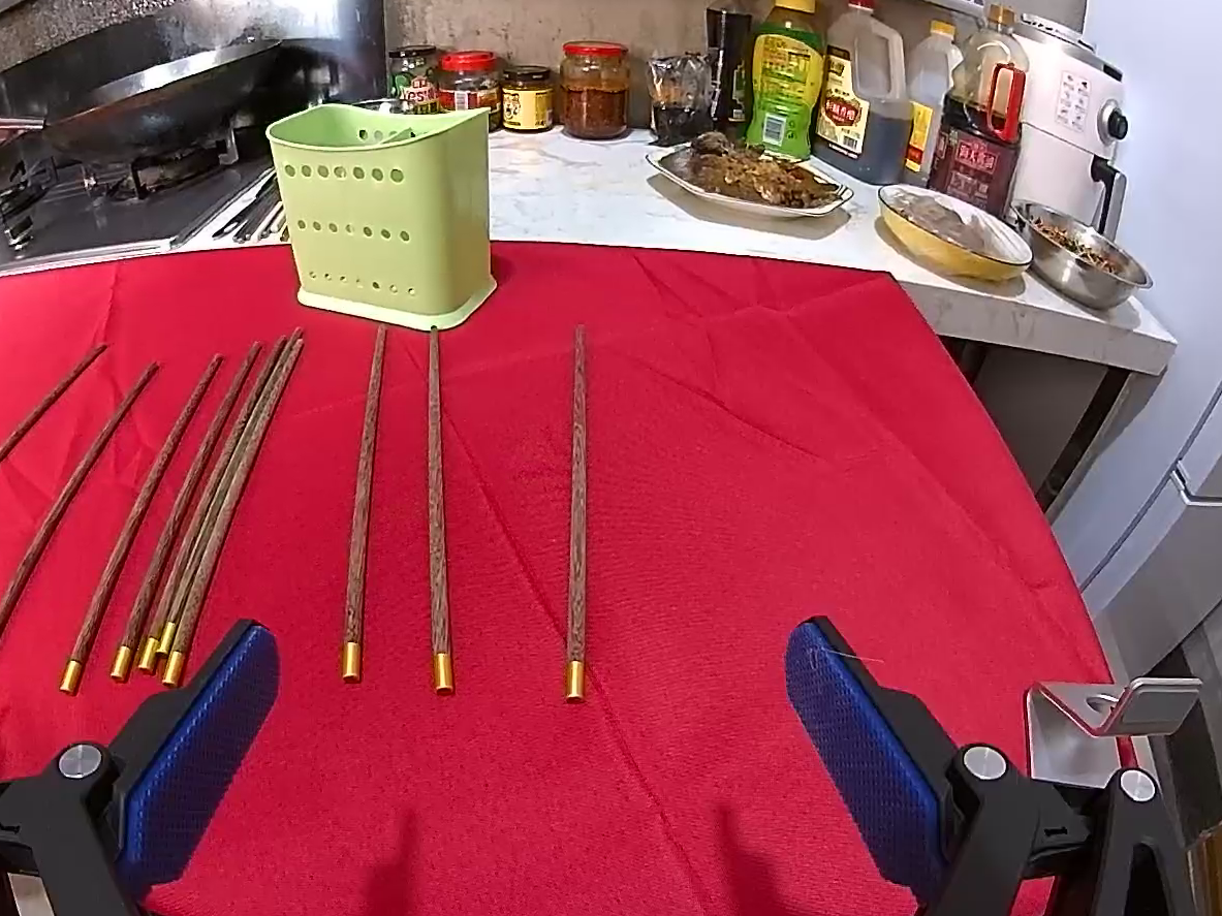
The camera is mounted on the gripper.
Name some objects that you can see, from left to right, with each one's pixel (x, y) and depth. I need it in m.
brown wooden chopstick: [168, 609]; 0.249 m
brown wooden chopstick: [198, 586]; 0.258 m
green plastic basket: [387, 215]; 0.368 m
glass jar: [411, 69]; 0.734 m
glass jar: [468, 81]; 0.732 m
glass jar: [527, 91]; 0.747 m
glass jar: [594, 87]; 0.714 m
yellow bowl: [1010, 256]; 0.484 m

